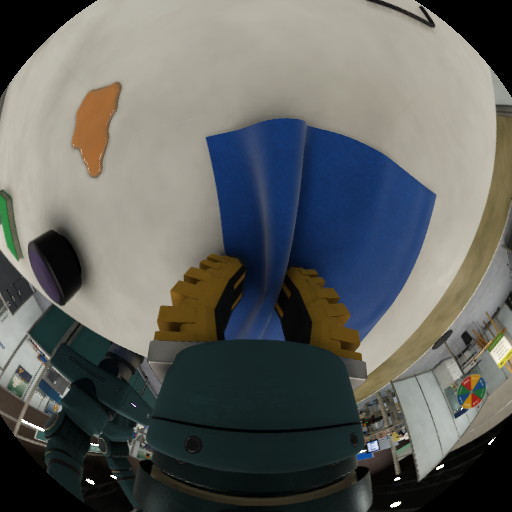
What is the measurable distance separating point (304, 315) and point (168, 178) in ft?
0.36

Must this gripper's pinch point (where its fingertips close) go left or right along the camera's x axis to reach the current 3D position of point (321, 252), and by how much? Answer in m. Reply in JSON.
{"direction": "right", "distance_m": 0.041}

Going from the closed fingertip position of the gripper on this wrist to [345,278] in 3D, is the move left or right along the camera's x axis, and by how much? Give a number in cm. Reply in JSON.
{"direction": "right", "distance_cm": 6.6}

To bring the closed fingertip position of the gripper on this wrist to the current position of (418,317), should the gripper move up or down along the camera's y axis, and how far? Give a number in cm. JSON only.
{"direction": "down", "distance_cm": 5.6}

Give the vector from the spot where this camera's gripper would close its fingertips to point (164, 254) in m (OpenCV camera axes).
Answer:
(-0.070, -0.023, 0.006)

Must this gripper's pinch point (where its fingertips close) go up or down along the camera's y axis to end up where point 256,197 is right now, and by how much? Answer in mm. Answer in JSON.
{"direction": "up", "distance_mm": 54}

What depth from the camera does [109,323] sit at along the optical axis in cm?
17.5

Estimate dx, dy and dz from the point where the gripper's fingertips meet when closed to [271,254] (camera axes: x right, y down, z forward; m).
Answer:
(0.006, -0.022, -0.021)

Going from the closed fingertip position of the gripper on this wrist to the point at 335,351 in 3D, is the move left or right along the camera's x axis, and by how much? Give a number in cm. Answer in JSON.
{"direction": "right", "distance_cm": 2.8}

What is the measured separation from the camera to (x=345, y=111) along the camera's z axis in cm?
7.4

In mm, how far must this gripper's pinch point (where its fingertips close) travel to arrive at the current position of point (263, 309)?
13

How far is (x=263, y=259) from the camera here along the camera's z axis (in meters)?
0.12

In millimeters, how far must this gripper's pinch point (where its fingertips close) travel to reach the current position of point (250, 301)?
25

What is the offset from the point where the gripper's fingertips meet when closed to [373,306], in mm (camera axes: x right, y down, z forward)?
(107, 26, 24)

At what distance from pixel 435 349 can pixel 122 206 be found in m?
4.42

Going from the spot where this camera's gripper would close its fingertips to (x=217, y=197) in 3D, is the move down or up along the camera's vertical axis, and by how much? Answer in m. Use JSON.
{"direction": "up", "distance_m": 0.056}

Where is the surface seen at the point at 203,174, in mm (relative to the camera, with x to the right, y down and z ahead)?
(-31, -48, 96)

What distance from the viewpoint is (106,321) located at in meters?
0.17

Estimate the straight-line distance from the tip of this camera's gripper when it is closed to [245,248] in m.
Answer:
0.03

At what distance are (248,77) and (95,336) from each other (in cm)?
253.8
